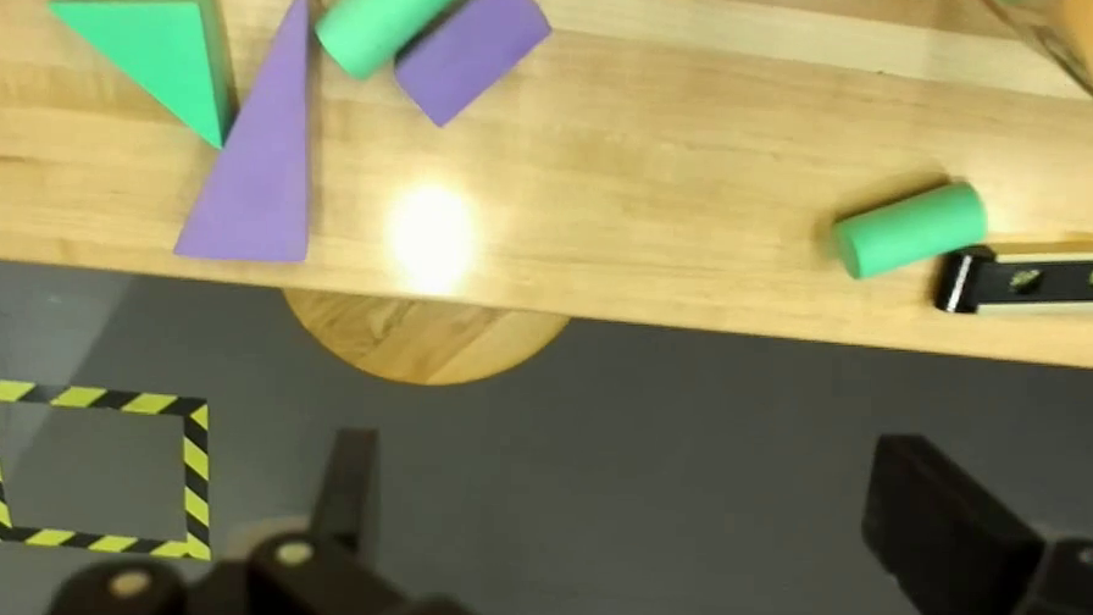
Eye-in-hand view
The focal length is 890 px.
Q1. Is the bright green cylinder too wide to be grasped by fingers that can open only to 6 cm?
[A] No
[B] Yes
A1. A

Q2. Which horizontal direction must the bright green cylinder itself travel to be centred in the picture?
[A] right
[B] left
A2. B

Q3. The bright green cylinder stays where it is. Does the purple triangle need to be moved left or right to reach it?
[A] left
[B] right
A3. B

